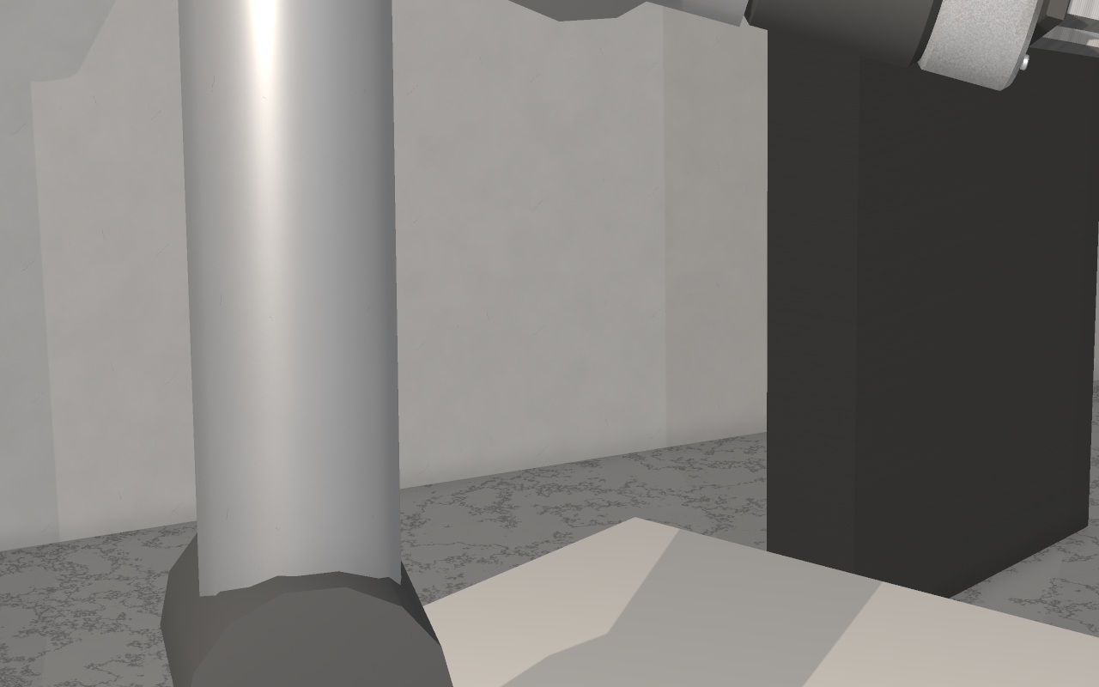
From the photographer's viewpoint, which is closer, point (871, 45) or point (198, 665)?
point (198, 665)

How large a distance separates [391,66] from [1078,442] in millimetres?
3314

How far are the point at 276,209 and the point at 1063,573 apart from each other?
3.230 metres

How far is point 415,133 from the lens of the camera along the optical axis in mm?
4210

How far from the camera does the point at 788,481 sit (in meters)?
3.698

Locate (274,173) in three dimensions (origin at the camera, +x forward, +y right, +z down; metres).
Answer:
(0.828, -0.079, -0.049)

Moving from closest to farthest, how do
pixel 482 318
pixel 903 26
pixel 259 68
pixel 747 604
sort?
pixel 259 68 → pixel 903 26 → pixel 747 604 → pixel 482 318

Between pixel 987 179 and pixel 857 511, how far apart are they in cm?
47.5

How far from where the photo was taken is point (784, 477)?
12.142 feet

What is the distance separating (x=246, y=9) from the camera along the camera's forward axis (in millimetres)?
816

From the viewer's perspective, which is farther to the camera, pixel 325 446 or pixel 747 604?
pixel 747 604

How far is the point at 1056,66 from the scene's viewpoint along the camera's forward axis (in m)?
3.837

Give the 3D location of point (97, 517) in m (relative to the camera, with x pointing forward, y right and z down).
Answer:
(4.156, -0.653, 0.251)

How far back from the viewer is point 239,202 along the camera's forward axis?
0.832m

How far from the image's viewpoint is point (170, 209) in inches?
160.87

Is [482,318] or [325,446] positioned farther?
[482,318]

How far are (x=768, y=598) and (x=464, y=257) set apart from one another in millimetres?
2845

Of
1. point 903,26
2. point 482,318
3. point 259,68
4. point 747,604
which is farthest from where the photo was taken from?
point 482,318

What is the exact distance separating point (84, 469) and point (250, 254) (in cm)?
335.1

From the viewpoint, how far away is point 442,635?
142.7cm

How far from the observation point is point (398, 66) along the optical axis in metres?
4.173

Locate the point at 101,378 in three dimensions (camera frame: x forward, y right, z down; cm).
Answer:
(410.7, -63.9, 5.0)

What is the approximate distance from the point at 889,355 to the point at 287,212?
2.855m
